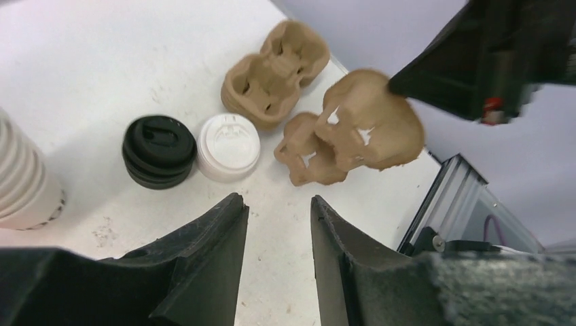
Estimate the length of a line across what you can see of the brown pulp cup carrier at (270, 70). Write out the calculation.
Physical span ≈ 9.8 cm
Opposite edges: (250, 54), (300, 93)
Apparent span = √((300 − 250)² + (93 − 54)²) = 63 px
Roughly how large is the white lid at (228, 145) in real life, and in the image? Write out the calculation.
Physical span ≈ 9.5 cm
Opposite edges: (228, 113), (228, 181)
Apparent span = 181 − 113 = 68 px
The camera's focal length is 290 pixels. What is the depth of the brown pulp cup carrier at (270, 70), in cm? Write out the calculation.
Distance from the camera = focal length × physical span ÷ apparent span = 290 × 9.8 ÷ 63 = 45.1 cm
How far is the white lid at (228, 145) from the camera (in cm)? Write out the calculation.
Distance from the camera = focal length × physical span ÷ apparent span = 290 × 9.5 ÷ 68 = 40.5 cm
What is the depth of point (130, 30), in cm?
47.8
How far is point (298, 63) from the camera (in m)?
0.527
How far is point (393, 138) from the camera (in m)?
0.268
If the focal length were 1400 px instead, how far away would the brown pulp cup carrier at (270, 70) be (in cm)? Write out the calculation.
Distance from the camera = focal length × physical span ÷ apparent span = 1400 × 9.8 ÷ 63 = 217.8 cm
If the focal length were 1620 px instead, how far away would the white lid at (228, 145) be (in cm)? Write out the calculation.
Distance from the camera = focal length × physical span ÷ apparent span = 1620 × 9.5 ÷ 68 = 226.3 cm
